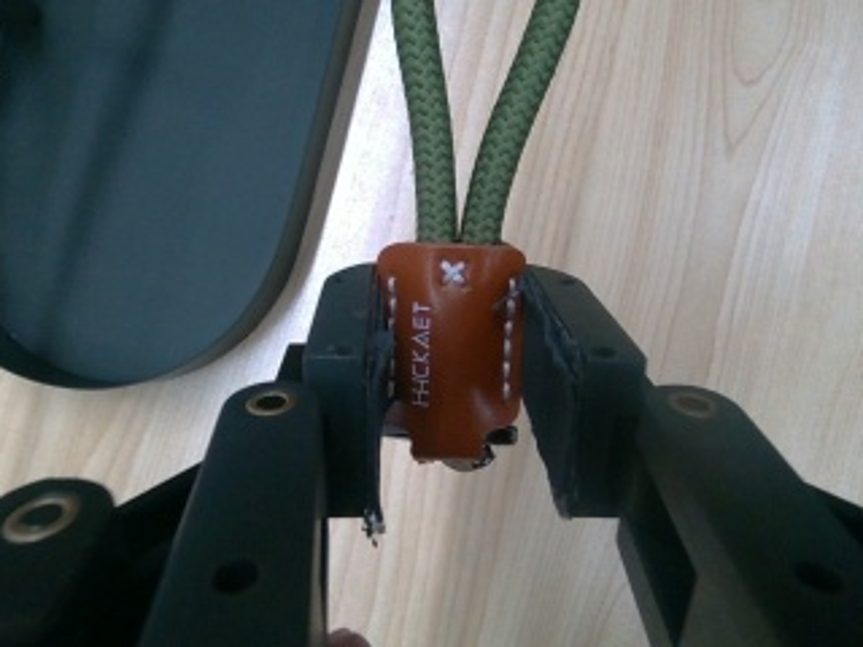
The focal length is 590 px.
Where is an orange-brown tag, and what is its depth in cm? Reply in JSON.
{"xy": [449, 284], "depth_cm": 9.4}
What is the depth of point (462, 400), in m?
0.096
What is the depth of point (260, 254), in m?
0.248
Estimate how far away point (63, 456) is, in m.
0.249
